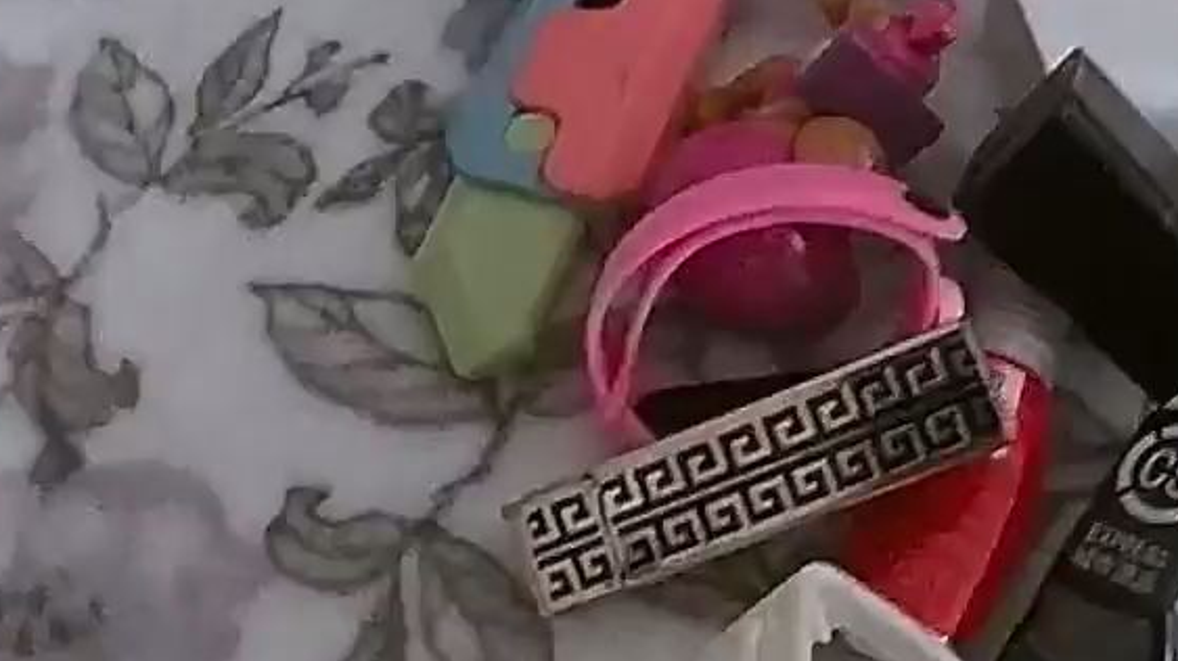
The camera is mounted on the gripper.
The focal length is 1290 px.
- Hey, how wide's the patterned black-and-silver bar seen at column 913, row 408?
A) 3.7 centimetres B) 2.0 centimetres
- B
- Along its longest axis, how long is the patterned black-and-silver bar seen at column 913, row 408?
A) 7.8 centimetres B) 4.6 centimetres
- A
